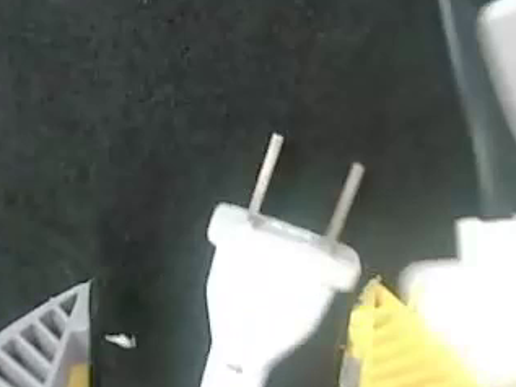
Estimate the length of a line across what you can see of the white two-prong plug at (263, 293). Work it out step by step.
Physical size ≈ 2.0 cm
Edges: (208, 288), (331, 300)
Size in the image = √((331 − 208)² + (300 − 288)²) = 124 px
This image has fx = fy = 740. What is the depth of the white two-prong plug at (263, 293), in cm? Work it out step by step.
Distance from the camera = focal length × physical size ÷ size in the image = 740 × 2.0 ÷ 124 = 11.9 cm
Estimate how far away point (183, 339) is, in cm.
13.3
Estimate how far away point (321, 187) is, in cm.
12.5
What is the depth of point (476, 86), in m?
0.11
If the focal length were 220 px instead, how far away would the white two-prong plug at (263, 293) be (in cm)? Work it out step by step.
Distance from the camera = focal length × physical size ÷ size in the image = 220 × 2.0 ÷ 124 = 3.5 cm
